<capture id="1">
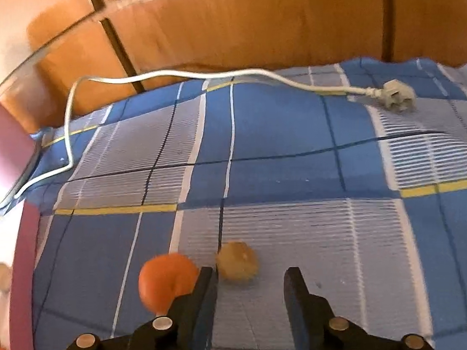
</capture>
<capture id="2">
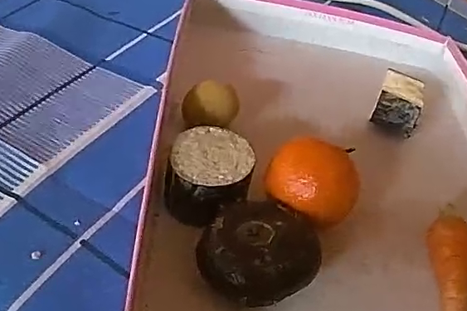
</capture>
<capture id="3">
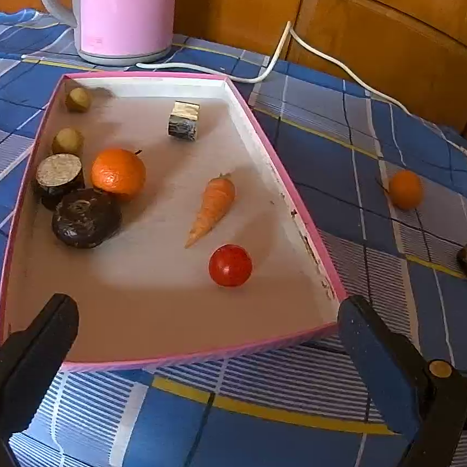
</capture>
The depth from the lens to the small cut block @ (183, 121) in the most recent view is 285 millimetres.
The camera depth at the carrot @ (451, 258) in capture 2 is 198 millimetres.
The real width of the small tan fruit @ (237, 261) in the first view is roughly 26 millimetres.
